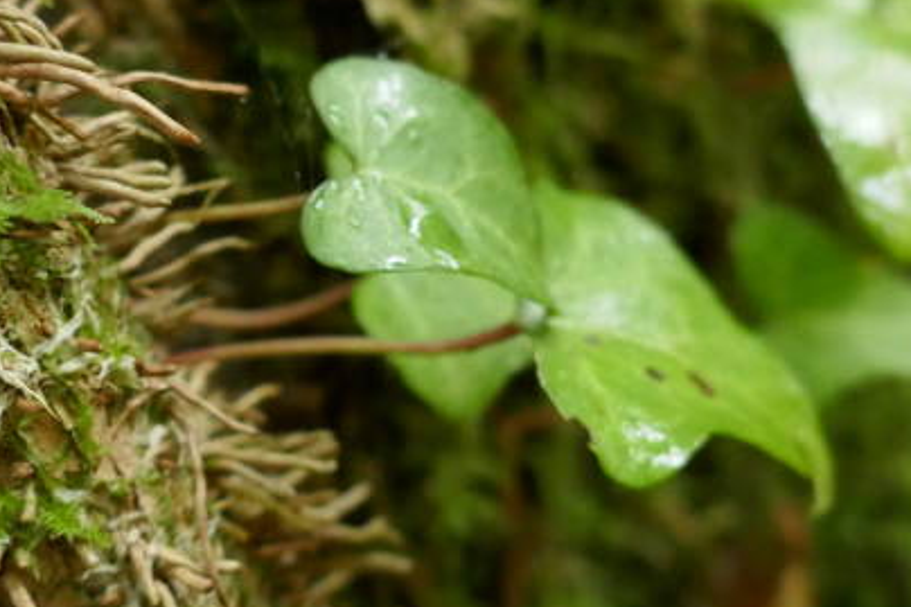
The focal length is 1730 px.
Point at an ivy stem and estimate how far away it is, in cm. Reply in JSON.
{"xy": [337, 348], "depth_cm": 11.9}
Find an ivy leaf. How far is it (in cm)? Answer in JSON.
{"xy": [882, 75], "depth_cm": 14.8}
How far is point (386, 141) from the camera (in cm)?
11.5
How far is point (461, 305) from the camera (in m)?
0.129
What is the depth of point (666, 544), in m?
0.169
